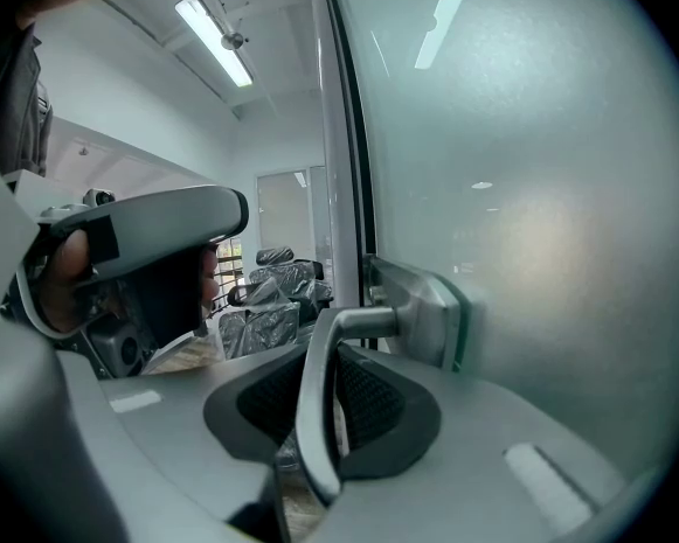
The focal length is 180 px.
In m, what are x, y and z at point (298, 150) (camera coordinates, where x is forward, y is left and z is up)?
(2.679, 0.712, 2.154)

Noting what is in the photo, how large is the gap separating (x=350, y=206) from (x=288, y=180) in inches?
122.60

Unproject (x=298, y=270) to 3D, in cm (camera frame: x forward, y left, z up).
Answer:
(153.1, 36.0, 0.9)

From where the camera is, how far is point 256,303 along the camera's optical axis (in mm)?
1076

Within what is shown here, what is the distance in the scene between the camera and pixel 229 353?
3.083 feet

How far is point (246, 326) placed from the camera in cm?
101.5

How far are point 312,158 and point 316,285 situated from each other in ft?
8.00

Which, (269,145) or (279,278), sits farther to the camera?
(269,145)

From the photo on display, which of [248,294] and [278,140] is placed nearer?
[248,294]

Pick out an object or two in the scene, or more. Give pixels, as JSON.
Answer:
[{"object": "lever", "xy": [312, 409]}]

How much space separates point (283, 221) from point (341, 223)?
2994 mm

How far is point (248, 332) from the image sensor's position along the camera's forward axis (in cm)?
100.0

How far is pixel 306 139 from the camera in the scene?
2637 millimetres

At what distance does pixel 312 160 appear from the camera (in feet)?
8.96

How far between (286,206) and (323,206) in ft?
2.11

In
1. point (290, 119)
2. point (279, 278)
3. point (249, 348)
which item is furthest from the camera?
point (290, 119)

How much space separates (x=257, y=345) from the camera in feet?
3.17

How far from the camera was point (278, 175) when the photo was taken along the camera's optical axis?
277.8 cm
